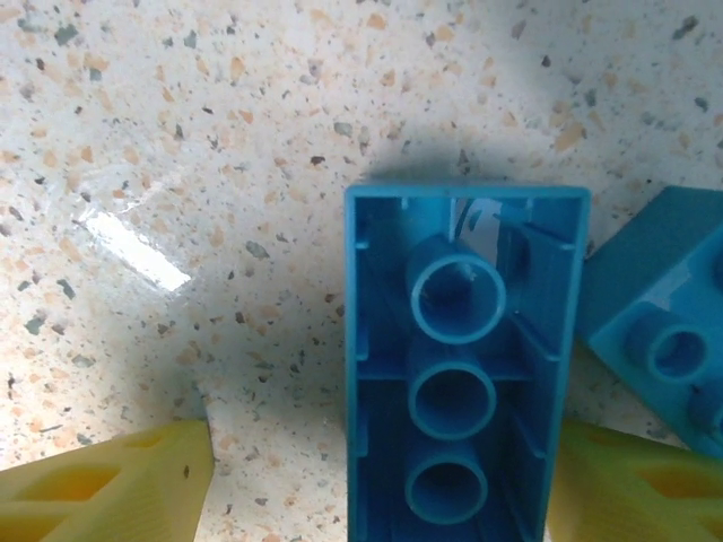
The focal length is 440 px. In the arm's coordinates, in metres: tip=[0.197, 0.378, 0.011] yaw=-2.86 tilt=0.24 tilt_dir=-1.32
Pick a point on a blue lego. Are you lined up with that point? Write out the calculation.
Blue lego: at (463, 273)
Going straight down, the gripper lands at: (369, 439)
Gap right in the picture ≈ 0.016 m
Gap up in the picture ≈ 0.038 m
Picture right, in the arm's axes = (cos(yaw), sin(yaw)) = (cos(-2.86), sin(-2.86)) = (-0.961, -0.278)
Picture up, in the arm's axes = (-sin(yaw), cos(yaw)) = (0.278, -0.961)
Move = gap right * picture right + gap up * picture up = 0.016 * (-0.961, -0.278) + 0.038 * (0.278, -0.961) = (-0.005, -0.041) m
New position = tip + move = (0.197, 0.378) + (-0.005, -0.041) = (0.192, 0.337) m
Distance to move = sqrt((-0.005)^2 + (-0.041)^2) = 0.041 m
Lined up (within 0.02 m)? 0.041 >= 0.02, so no
